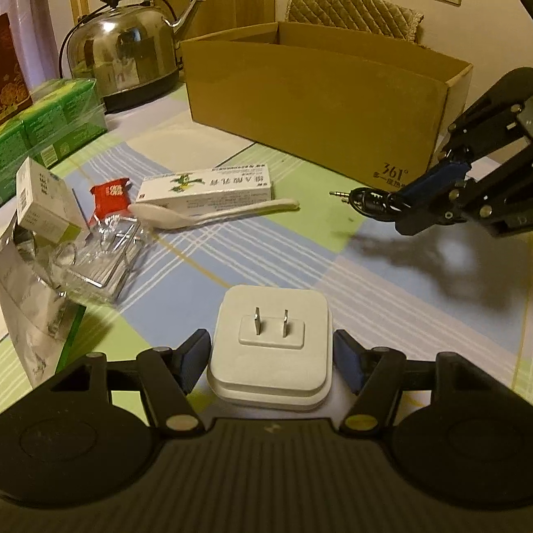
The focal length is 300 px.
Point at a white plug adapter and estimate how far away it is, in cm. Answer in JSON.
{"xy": [272, 357], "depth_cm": 12.5}
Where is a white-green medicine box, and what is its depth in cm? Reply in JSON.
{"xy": [44, 197], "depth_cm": 18.5}
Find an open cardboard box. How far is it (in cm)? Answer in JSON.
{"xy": [319, 111], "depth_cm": 25.9}
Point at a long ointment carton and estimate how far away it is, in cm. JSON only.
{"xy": [204, 189], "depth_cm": 24.2}
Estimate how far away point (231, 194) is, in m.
0.245
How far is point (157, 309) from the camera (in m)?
0.195
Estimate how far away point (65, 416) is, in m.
0.051
